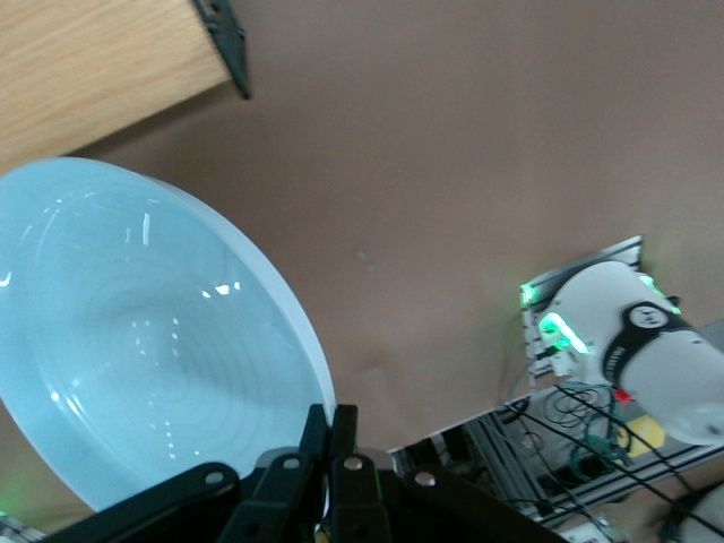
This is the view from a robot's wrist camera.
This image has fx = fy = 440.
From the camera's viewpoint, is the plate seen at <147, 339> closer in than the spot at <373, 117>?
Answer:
yes
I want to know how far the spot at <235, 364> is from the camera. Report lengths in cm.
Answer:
approx. 17.3 cm
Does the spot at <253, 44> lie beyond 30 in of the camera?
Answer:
no
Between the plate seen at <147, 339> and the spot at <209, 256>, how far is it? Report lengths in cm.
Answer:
approx. 5.9 cm
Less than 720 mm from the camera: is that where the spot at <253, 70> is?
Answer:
yes
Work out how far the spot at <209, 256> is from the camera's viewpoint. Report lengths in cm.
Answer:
approx. 15.4 cm
